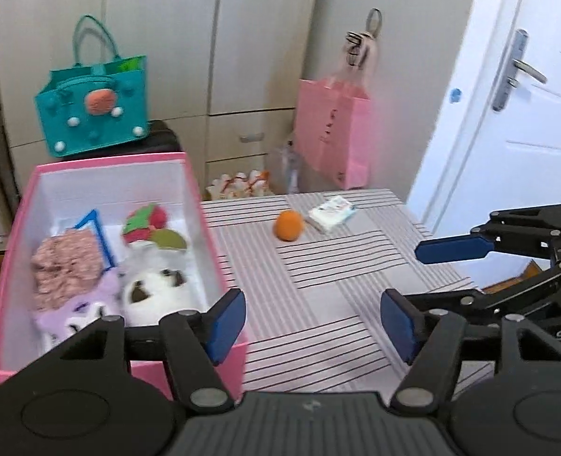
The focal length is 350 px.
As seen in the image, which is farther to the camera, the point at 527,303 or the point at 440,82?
the point at 440,82

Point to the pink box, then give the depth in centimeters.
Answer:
(13, 248), 26.5 centimeters

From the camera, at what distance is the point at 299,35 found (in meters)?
1.099

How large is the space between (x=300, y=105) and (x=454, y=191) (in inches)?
21.57

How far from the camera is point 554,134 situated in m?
0.861

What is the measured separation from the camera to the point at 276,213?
21.57 inches

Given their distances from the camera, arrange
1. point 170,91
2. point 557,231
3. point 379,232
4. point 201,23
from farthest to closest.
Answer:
point 170,91, point 201,23, point 379,232, point 557,231

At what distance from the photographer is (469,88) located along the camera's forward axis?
66.5 centimetres

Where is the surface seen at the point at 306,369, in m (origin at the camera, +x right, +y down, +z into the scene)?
(0.025, 0.149, 0.347)

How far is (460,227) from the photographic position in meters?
0.992

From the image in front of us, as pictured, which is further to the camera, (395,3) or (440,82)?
(395,3)

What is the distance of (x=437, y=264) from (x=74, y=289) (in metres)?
0.494

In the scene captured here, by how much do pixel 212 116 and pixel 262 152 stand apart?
280 mm

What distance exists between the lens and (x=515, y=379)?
56 mm

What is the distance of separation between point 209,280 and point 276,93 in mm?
1025

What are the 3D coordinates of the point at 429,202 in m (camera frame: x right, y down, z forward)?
(0.394, -0.066, 0.869)

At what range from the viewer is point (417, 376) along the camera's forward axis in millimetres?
67

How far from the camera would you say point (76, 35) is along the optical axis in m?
0.764

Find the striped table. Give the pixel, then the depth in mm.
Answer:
(328,299), 427 mm
